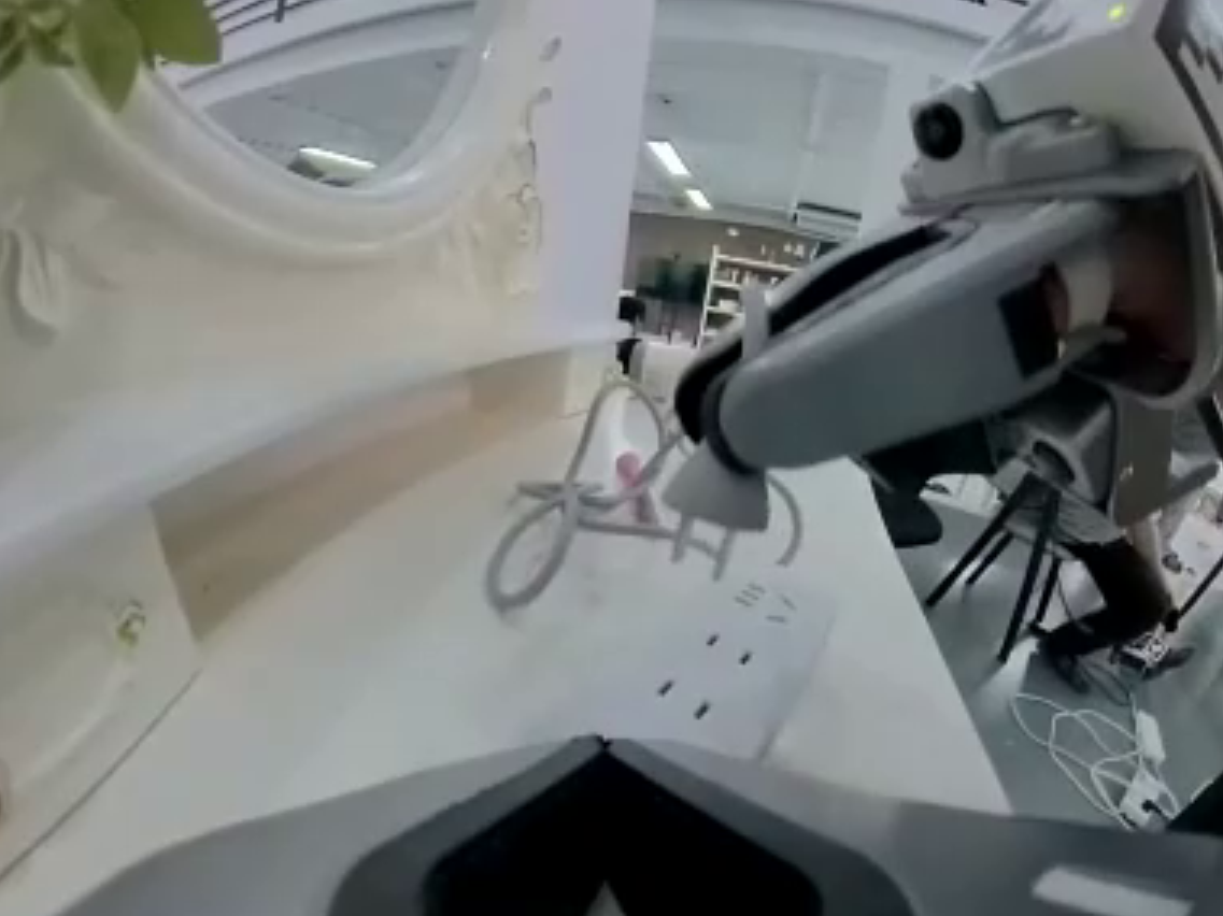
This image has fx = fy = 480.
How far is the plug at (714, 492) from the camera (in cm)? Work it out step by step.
Actual size ≈ 2.5 cm
Endpoints: (676, 473), (765, 518)
Size in the image = sqrt((765 - 676)^2 + (518 - 473)^2) = 100 px
Depth = focal length * actual size / size in the image = 480 * 2.5 / 100 = 12.0 cm
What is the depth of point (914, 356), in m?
0.086
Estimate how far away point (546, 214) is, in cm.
55.4
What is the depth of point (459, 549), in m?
0.254
